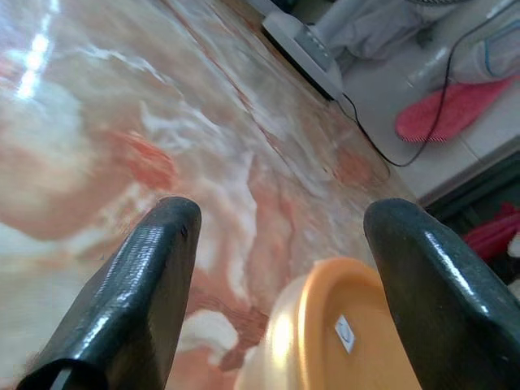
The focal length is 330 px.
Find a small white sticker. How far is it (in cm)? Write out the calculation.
Pixel: (345, 331)
Opposite edges: (338, 319), (353, 348)
Size in the image = √((353 - 338)² + (348 - 319)²) = 33 px
True size ≈ 1.2 cm
Depth = focal length × true size / size in the image = 330 × 1.2 / 33 = 12.0 cm
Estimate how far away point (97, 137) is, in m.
0.169
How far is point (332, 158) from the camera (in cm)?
43.5
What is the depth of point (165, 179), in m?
0.186
